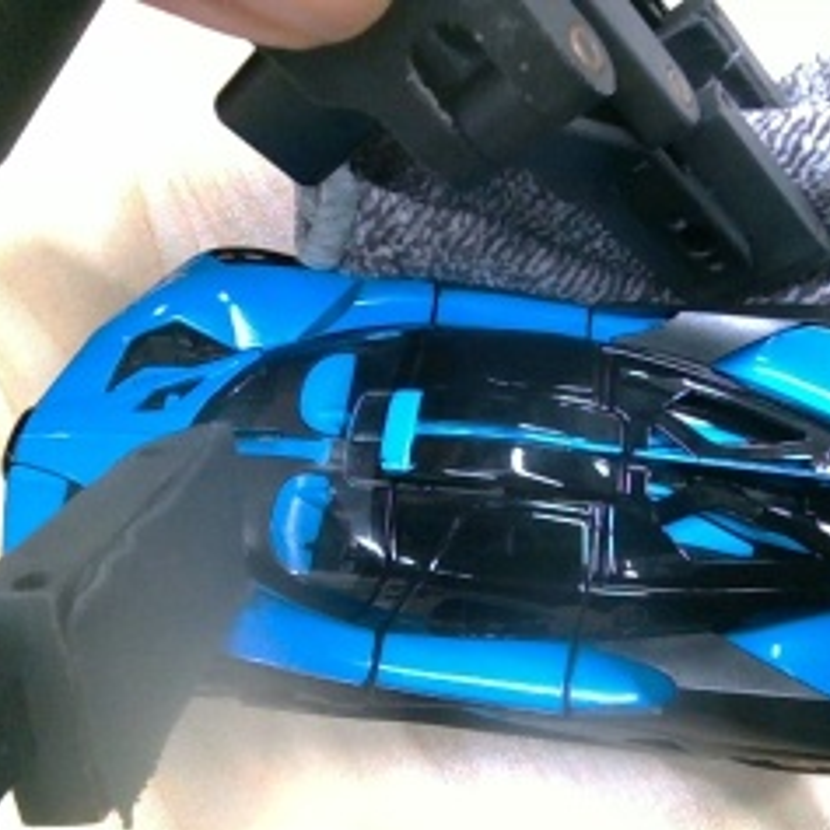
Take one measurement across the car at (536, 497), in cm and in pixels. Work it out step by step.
Actual size ≈ 6.1 cm
Edge pixels: (525, 730), (547, 300)
Size in the image = √((547 - 525)² + (730 - 300)²) = 431 px
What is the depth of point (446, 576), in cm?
9.4
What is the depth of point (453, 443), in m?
0.10
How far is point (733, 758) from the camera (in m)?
0.10
